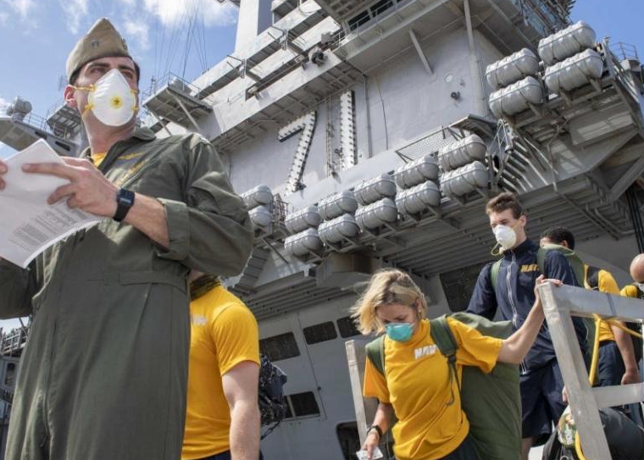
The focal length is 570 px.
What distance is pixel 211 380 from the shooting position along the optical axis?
248 cm

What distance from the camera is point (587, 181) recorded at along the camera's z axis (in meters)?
9.42

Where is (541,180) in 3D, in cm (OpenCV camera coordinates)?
(379, -85, 982)

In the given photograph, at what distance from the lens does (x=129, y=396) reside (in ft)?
4.31

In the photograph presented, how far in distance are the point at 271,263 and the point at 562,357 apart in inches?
465

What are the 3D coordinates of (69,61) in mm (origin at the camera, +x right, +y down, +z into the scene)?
(-842, -562, 1909)

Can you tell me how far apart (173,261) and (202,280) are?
4.02 ft

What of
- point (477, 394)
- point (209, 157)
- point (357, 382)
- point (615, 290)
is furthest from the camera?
point (615, 290)

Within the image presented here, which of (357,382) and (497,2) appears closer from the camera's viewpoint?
(357,382)

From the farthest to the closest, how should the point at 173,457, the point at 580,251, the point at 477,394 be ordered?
the point at 580,251 → the point at 477,394 → the point at 173,457

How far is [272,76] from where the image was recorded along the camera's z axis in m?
17.7

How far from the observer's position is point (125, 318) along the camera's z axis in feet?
4.56

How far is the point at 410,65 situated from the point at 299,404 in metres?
9.27

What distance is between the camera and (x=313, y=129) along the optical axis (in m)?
16.4

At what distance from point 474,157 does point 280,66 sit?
30.2 feet

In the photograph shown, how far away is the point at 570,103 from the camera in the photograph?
9.32m

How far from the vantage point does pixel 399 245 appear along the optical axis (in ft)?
39.7

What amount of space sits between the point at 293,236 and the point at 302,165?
399cm

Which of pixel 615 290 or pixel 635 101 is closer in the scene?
pixel 615 290

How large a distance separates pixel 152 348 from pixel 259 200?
12.0 meters

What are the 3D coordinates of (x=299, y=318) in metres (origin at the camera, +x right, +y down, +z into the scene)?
(-0.59, 2.33, 15.13)

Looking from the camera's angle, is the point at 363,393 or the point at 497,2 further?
the point at 497,2

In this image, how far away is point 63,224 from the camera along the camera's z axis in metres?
1.43
